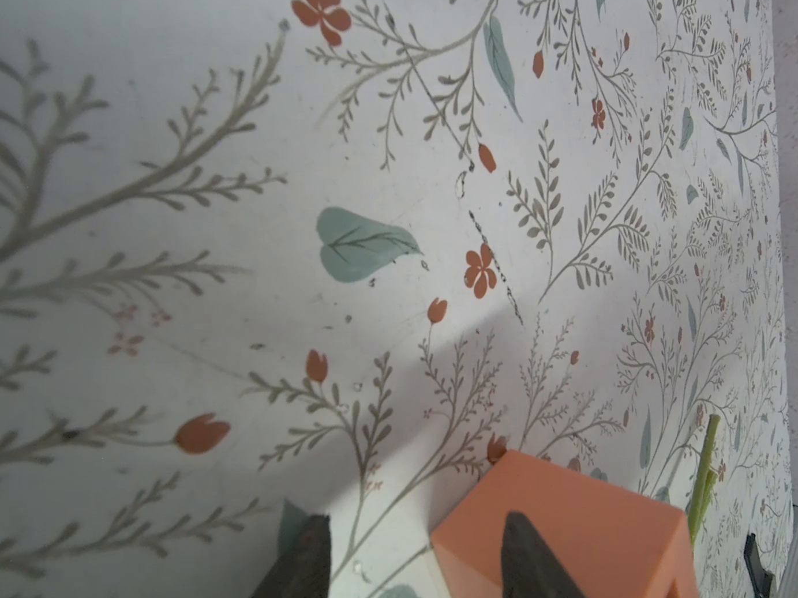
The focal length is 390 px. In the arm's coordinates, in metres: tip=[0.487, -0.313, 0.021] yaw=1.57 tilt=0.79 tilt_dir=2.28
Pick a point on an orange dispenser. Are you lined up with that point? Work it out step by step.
Orange dispenser: at (615, 536)
Going straight down, the gripper lands at: (395, 511)
Offset right in the picture ≈ 0.034 m
Offset up in the picture ≈ 0.001 m
Picture right, in the arm's axes = (cos(yaw), sin(yaw)) = (cos(1.57), sin(1.57)) = (0.001, 1.000)
Picture up, in the arm's axes = (-sin(yaw), cos(yaw)) = (-1.000, 0.001)
Move = offset right × picture right + offset up × picture up = 0.034 × (0.001, 1.000) + 0.001 × (-1.000, 0.001) = (-0.001, 0.034) m
Goal = tip + move = (0.487, -0.313) + (-0.001, 0.034) = (0.486, -0.279) m
Distance to move = √((-0.001)² + 0.034²) = 0.034 m
Lined up (within 0.02 m)? 0.034 ≥ 0.02, so no
